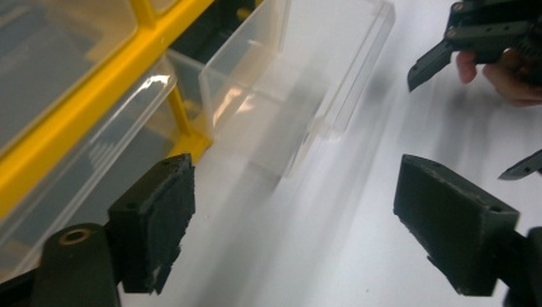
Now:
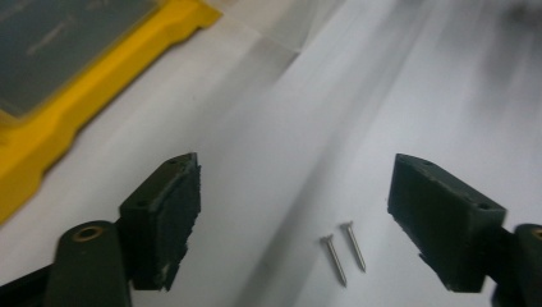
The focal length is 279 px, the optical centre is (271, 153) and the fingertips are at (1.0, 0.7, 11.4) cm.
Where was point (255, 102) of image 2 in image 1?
[256, 216]
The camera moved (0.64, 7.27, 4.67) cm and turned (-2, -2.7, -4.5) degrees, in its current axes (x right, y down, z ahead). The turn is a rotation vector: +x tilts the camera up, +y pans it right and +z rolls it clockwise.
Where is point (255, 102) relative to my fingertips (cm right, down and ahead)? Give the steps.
Match in image 1: (256, 216)
Lens distortion: small
Without the rotation = (256, 216) rotated by (2, 2.7, 4.5) degrees = (265, 205)
Shift in y = 205 - 102 = 103 px
Pixels from centre = 205 - 153 = 52 px
Depth = (focal length * move down - pixels from centre * move ahead) / shift = (279 * 7.27 - 52 * 4.67) / 103 = (2028.33 - 242.84) / 103 = 1785.49 / 103 = 17.3 cm
Right of the camera = (x - centre x) * depth / focal length = (255 - 271) * 17.3 / 279 = -1.0 cm
Down from the camera = (y - centre y) * depth / focal length = (102 - 153) * 17.3 / 279 = -3.2 cm
Offset = (right, down, depth) - fingertips = (-1.0, -3.2, 17.3) - (1.0, 0.7, 11.4) = (-2.0, -3.9, 5.9) cm
Would the fingertips close on that exact spot? no
